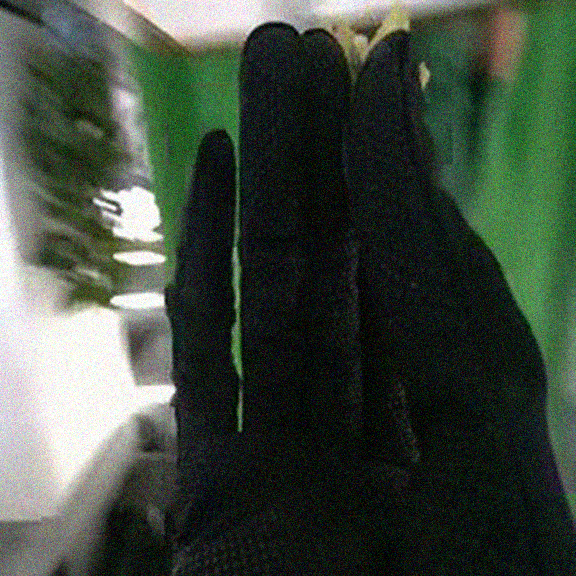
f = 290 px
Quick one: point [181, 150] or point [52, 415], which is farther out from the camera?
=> Point [52, 415] is further away.
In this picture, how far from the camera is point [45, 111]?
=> Somewhere near 224 centimeters.
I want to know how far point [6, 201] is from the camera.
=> It's 217 centimeters away.
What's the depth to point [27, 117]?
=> 223 centimeters, roughly.
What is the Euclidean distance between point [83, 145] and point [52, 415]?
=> ~135 centimeters
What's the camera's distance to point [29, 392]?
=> It's 239 centimeters away.
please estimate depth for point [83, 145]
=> Maybe 233 centimeters.
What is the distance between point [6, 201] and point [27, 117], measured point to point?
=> Straight line: 40 centimeters.
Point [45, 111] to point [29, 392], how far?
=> About 129 centimeters.
